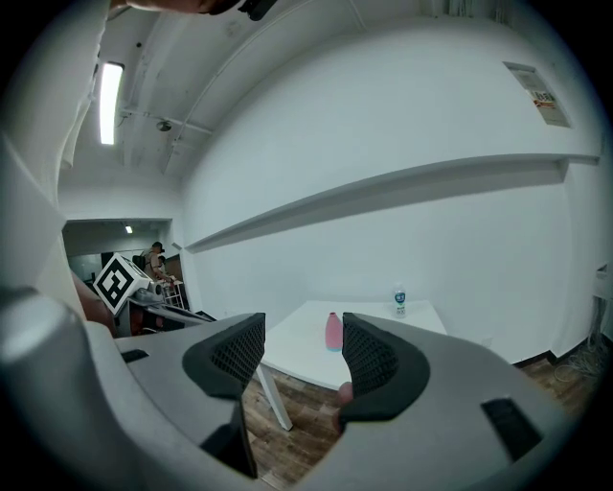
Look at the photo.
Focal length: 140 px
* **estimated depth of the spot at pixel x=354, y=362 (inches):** 2.9
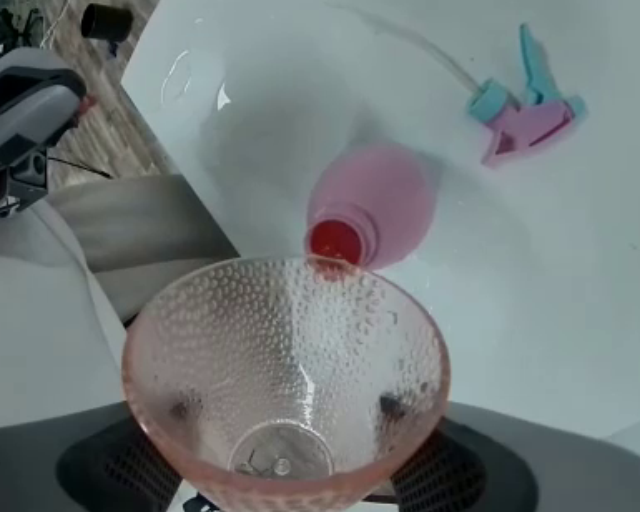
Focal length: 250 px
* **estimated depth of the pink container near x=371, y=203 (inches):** 4.1
